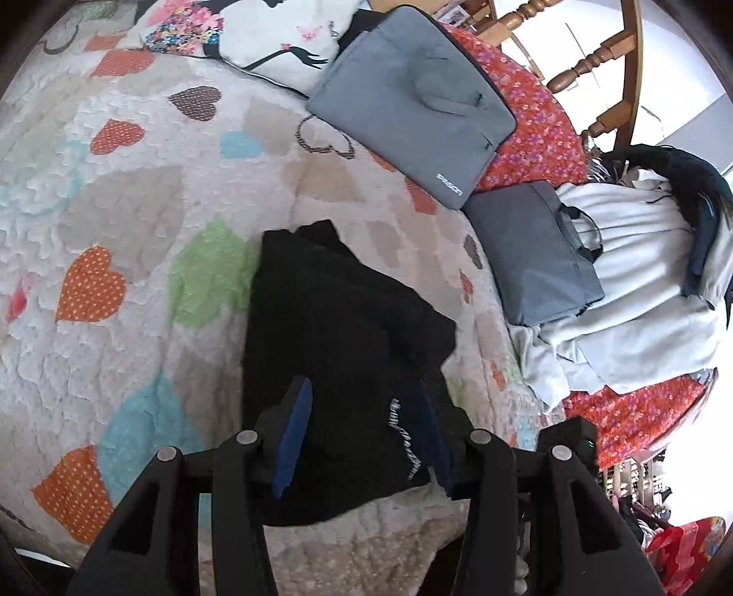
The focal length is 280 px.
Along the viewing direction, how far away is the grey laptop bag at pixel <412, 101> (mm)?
394 millimetres
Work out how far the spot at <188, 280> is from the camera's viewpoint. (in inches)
7 inches
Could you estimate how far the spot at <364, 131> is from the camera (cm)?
41 centimetres
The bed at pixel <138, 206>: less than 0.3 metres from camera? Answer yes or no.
Yes
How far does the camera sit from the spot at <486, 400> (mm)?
373 millimetres
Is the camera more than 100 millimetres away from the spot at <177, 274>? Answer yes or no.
Yes
